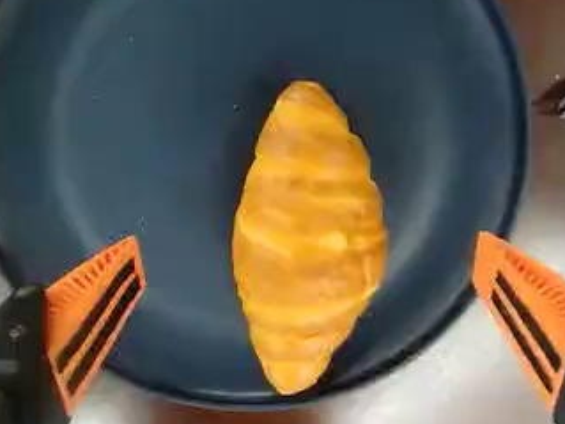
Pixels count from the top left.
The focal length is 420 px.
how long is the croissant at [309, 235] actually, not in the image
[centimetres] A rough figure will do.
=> About 14 cm
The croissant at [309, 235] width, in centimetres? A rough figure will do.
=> About 7 cm
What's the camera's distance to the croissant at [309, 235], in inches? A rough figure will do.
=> About 7 in
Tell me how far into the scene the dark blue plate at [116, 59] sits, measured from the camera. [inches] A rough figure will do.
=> About 8 in
